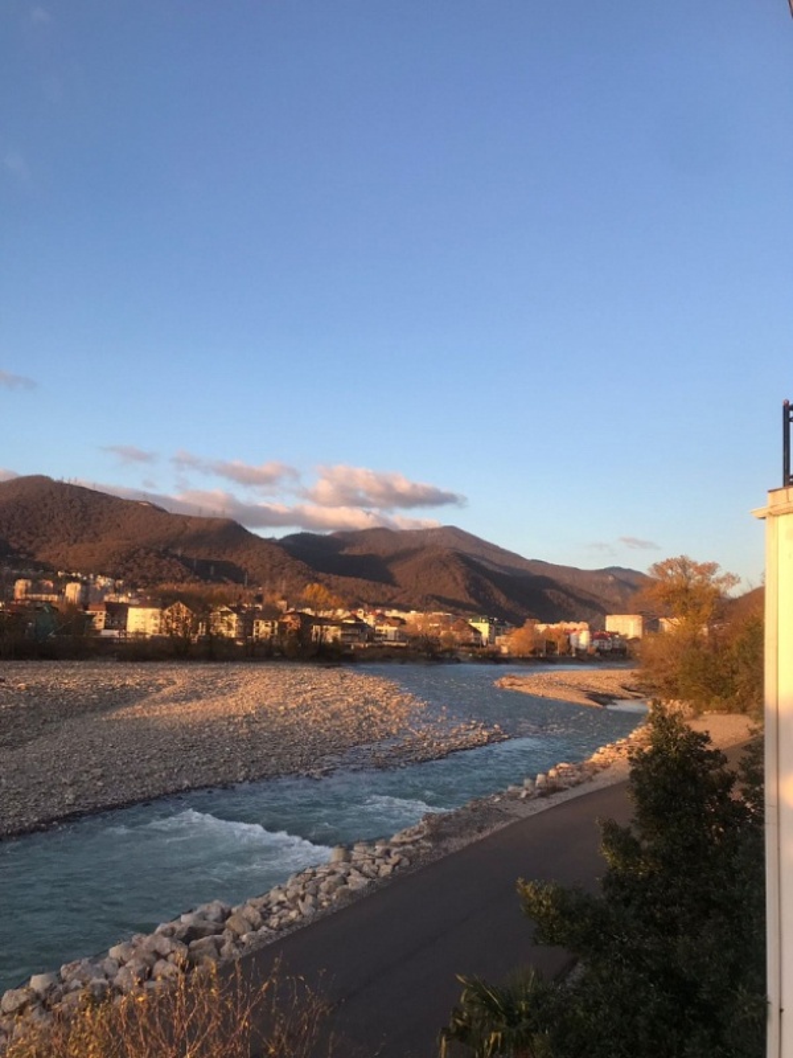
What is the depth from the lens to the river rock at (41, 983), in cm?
635.9
